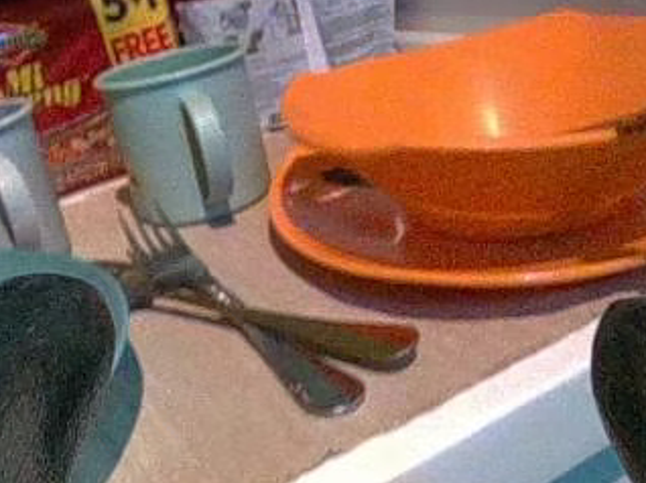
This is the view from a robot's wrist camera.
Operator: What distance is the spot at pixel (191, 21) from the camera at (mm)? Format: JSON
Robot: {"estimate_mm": 539}
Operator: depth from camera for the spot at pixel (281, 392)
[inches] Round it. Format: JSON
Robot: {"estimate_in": 11}
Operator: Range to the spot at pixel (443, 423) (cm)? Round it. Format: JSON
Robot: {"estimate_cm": 24}
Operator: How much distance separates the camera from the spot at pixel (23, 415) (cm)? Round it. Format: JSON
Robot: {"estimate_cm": 7}
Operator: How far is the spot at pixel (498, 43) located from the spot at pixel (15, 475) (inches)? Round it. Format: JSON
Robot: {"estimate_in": 15}
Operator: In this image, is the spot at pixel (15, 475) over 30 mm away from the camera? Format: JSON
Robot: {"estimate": true}
